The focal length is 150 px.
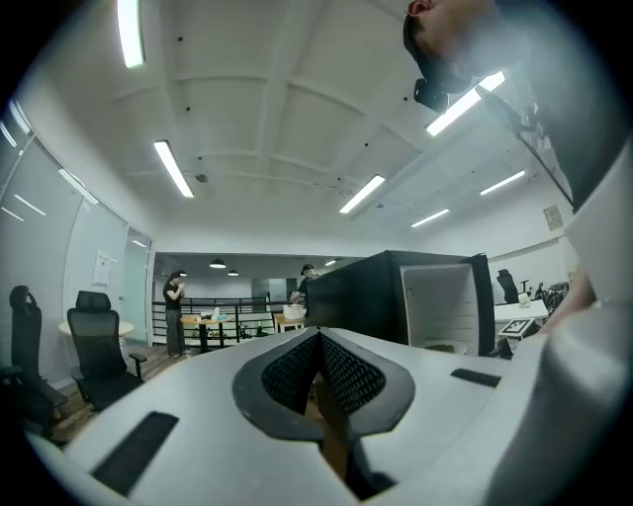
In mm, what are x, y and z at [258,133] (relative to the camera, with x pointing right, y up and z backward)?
(-984, 2080, -2052)

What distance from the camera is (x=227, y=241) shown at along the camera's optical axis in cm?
314.4

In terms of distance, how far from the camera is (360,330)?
21.8 centimetres

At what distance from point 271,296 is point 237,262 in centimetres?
151.4

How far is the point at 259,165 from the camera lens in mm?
2711

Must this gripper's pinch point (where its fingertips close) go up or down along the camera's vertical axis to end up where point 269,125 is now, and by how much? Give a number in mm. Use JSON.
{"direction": "up", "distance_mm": 2188}

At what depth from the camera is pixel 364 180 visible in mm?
3233

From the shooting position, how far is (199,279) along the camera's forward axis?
386.4 centimetres

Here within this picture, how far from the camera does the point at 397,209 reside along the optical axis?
4.113m

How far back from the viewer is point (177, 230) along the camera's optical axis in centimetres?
272.2

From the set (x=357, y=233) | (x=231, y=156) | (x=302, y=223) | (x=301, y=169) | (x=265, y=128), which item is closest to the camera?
(x=265, y=128)

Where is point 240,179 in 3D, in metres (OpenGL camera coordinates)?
(-1.679, 1.689, -2.921)

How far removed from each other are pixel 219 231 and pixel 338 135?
321.9 centimetres

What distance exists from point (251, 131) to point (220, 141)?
2.065ft

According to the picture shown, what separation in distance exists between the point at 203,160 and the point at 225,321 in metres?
3.181

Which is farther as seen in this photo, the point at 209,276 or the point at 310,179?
the point at 209,276

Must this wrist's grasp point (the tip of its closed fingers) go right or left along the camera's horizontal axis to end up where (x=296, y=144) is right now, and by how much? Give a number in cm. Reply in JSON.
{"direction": "left", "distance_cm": 37.4}

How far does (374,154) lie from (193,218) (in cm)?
425.2

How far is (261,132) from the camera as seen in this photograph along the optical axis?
204.4 centimetres

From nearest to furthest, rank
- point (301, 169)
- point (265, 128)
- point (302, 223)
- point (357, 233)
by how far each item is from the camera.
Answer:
1. point (265, 128)
2. point (301, 169)
3. point (302, 223)
4. point (357, 233)

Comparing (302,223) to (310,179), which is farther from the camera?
(302,223)

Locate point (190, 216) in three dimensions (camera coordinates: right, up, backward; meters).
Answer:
(-3.004, 0.906, -2.892)

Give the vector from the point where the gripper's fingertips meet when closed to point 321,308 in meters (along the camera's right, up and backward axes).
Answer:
(0.007, -0.086, -0.258)

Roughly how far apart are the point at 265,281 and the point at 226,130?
3956mm

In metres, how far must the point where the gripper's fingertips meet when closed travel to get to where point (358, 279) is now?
0.137

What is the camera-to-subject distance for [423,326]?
0.443 meters

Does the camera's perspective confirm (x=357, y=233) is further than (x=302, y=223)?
Yes
